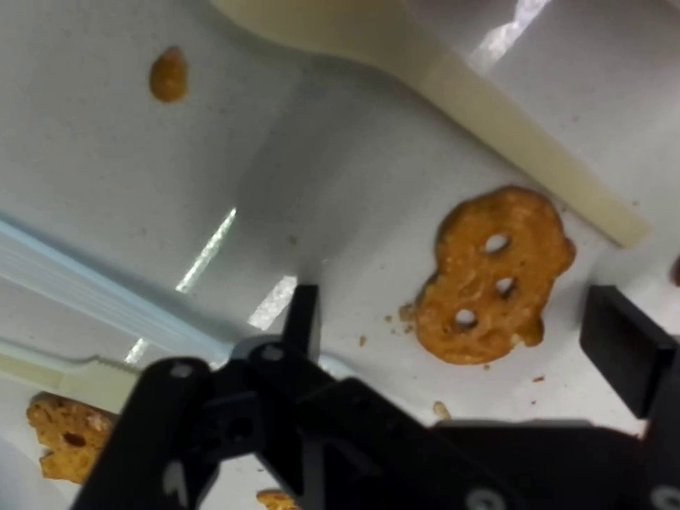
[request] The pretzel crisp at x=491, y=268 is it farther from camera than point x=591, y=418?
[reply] no
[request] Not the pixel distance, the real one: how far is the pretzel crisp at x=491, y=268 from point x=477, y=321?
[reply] 19 millimetres
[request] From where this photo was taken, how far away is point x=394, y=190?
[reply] 146 millimetres
